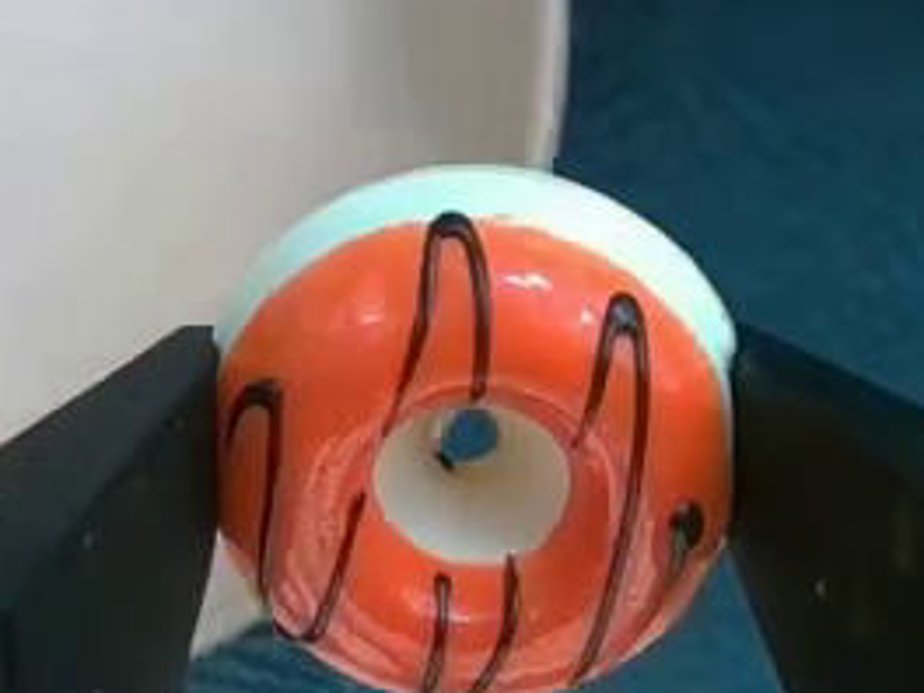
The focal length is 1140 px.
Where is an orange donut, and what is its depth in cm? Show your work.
Position in the image: (474, 292)
Endpoints: (222, 435), (729, 435)
Size in pixels = 729 - 222 = 507 px
Physical size ≈ 4.2 cm
Depth = focal length * physical size / size in pixels = 1140 * 4.2 / 507 = 9.4 cm
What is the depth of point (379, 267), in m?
0.090
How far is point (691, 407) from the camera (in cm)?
9.1
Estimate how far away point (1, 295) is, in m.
0.176
